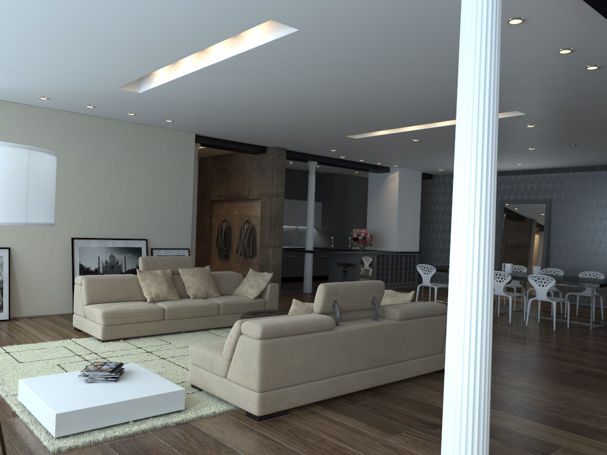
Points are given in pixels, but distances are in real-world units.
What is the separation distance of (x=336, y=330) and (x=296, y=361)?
0.47 meters

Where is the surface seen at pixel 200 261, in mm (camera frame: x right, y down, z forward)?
(-2410, 799, 12319)

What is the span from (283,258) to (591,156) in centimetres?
725

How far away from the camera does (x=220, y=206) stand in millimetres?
11950

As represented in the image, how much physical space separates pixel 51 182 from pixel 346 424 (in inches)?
100

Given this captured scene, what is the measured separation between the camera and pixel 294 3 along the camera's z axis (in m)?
3.75

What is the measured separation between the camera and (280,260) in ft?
34.3

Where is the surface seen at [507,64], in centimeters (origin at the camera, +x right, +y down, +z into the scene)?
(190, -152, 490)

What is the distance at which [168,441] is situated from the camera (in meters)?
3.36

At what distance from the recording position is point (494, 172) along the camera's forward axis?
2.07m

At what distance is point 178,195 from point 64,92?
275 centimetres

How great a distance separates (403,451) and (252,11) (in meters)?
3.25

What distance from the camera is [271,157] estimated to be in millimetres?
10405

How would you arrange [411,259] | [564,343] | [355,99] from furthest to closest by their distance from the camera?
[411,259] → [564,343] → [355,99]

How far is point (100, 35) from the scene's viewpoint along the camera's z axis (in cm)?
453

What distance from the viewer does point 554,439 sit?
364cm

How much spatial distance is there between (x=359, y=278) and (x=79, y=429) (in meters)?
9.15

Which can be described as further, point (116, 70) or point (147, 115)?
point (147, 115)

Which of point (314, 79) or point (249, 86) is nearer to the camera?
point (314, 79)

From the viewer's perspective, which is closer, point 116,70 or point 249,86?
point 116,70

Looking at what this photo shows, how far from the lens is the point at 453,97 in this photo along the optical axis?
20.1 feet

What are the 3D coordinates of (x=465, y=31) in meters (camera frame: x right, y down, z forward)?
(0.64, -0.78, 2.09)

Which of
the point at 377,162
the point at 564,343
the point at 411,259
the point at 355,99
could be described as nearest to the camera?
the point at 355,99
